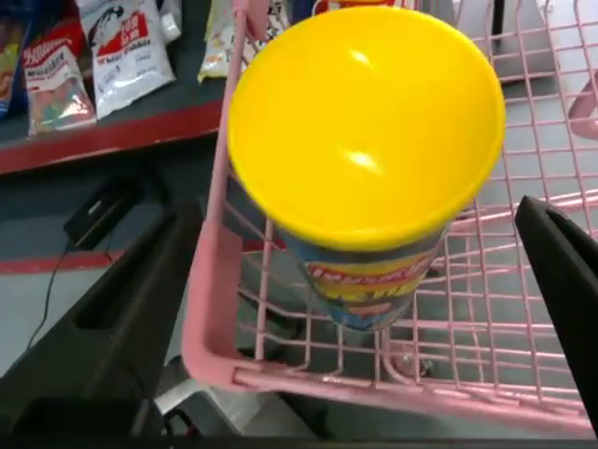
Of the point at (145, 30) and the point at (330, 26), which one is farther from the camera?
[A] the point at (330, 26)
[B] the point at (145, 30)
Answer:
[B] the point at (145, 30)
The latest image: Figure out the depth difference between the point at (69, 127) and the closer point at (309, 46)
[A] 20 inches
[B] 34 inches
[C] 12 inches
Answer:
[A] 20 inches
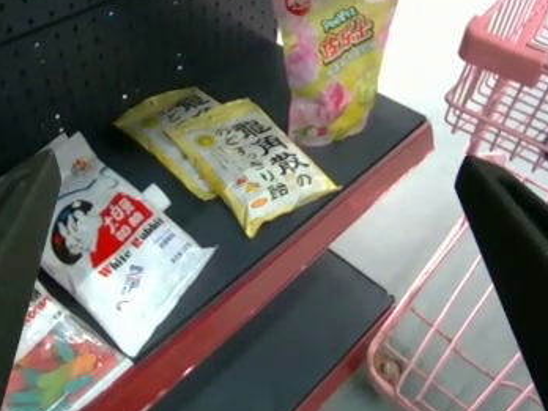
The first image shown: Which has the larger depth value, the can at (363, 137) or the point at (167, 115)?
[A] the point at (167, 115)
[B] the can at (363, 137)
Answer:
[A] the point at (167, 115)
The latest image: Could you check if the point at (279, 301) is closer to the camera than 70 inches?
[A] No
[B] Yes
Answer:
[B] Yes
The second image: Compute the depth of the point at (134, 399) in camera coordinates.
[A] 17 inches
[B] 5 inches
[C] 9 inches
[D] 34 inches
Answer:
[A] 17 inches
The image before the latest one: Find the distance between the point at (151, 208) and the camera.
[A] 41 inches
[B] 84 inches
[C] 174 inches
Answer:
[A] 41 inches
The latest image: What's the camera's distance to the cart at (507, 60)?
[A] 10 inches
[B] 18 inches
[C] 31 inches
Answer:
[B] 18 inches
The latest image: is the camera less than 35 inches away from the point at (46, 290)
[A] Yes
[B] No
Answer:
[A] Yes
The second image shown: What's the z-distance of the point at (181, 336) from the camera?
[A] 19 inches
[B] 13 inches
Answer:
[A] 19 inches
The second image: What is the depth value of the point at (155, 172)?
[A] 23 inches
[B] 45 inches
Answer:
[A] 23 inches
